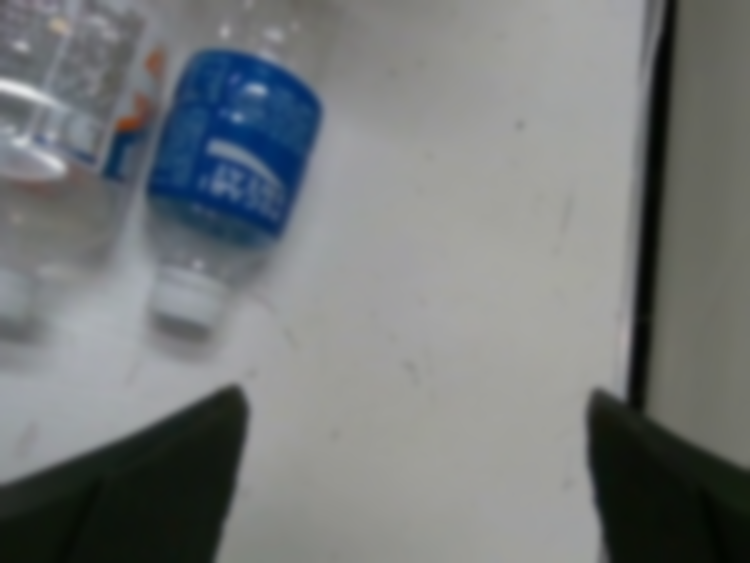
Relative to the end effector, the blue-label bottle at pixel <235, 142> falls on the left.
